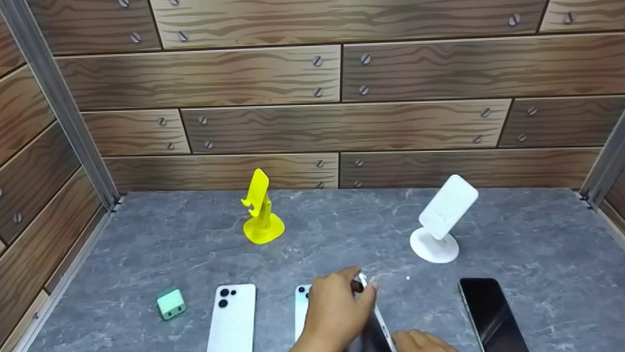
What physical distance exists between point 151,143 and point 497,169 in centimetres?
82.5

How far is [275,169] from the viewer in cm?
87.0

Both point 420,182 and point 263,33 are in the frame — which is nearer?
point 263,33

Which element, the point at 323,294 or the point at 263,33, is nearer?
the point at 323,294

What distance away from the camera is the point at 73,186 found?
78.4 cm

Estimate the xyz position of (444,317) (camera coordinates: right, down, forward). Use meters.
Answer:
(0.225, 0.241, 0.619)

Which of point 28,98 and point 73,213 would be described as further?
point 73,213

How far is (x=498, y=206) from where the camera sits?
2.694ft

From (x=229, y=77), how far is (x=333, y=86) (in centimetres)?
21.5

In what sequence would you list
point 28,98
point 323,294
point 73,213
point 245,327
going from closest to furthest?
point 323,294, point 245,327, point 28,98, point 73,213

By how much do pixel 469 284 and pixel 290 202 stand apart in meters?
0.408

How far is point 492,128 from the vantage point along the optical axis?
0.784 m

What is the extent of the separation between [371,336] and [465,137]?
0.474m

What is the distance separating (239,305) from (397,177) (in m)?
0.469

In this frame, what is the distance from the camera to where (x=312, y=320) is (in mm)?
484

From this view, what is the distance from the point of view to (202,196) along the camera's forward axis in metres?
0.877

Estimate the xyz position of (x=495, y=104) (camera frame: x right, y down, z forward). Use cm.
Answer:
(38.1, -15.0, 74.8)

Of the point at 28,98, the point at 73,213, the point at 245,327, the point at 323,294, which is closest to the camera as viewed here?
the point at 323,294

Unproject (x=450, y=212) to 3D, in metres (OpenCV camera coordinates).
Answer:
(0.257, 0.069, 0.673)

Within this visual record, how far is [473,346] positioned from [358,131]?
450 mm

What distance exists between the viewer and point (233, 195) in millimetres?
883

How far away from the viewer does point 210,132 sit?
79.5cm

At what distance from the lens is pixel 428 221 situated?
705 millimetres
